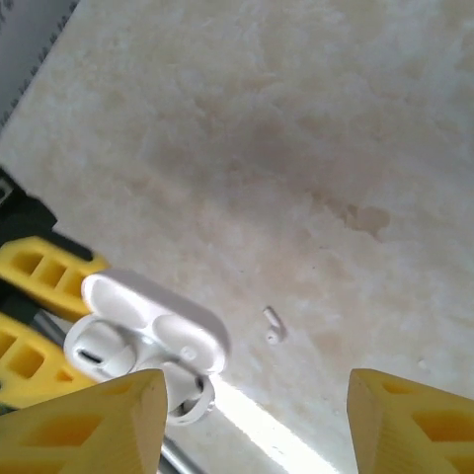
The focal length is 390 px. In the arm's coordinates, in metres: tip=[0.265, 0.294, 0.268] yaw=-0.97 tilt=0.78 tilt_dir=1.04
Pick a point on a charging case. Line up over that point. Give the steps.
Charging case: pixel (141, 326)
Where the gripper would land: (373, 350)
Offset right in the picture ≈ -0.056 m
Offset up in the picture ≈ 0.016 m
Picture right, in the arm's axes = (cos(yaw), sin(yaw)) = (cos(-0.97), sin(-0.97)) = (0.565, -0.825)
Picture up, in the arm's axes = (-sin(yaw), cos(yaw)) = (0.825, 0.565)
Move = offset right × picture right + offset up × picture up = -0.056 × (0.565, -0.825) + 0.016 × (0.825, 0.565) = (-0.018, 0.055) m
New position = tip + move = (0.265, 0.294) + (-0.018, 0.055) = (0.247, 0.349) m
Length of the move = √((-0.018)² + 0.055²) = 0.058 m
Already lined up (within 0.02 m)? 0.058 ≥ 0.02, so no
